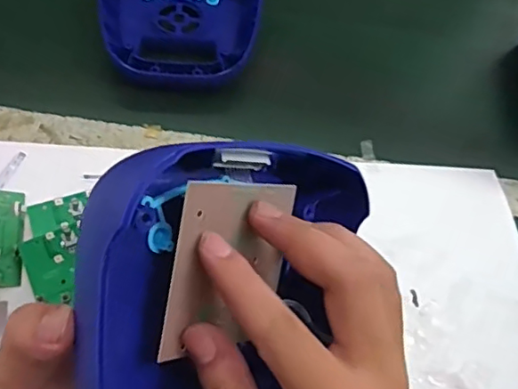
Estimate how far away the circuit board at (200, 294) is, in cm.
26.6
